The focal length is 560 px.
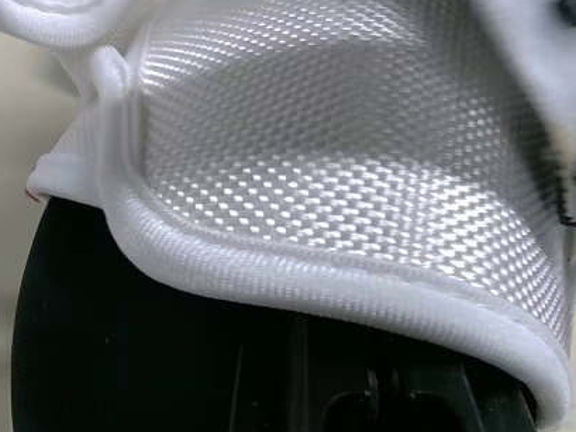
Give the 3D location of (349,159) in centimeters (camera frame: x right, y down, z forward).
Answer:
(0.7, -0.7, 6.3)

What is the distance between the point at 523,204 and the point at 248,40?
0.042 meters

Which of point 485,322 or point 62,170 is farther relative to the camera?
point 62,170

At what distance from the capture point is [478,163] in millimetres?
65

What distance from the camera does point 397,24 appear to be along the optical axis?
7.0 centimetres

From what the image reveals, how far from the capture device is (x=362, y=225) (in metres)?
0.060

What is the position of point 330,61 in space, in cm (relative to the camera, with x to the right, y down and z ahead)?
(0.5, -1.9, 6.8)

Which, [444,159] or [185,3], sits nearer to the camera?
[444,159]

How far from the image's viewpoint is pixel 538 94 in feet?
0.212

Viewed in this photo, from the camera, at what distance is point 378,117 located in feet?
0.213

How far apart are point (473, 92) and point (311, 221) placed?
0.027 metres

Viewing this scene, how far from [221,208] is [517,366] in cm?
3.8

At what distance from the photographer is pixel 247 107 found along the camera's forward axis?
0.069 meters

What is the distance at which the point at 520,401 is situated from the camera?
0.061m

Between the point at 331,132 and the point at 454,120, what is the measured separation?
0.015m

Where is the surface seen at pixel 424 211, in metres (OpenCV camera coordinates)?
(0.015, -0.001, 0.062)

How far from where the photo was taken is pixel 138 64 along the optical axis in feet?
0.265

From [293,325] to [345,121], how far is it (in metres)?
0.024

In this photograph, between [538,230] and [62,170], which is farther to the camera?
[62,170]

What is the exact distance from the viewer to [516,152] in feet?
0.223
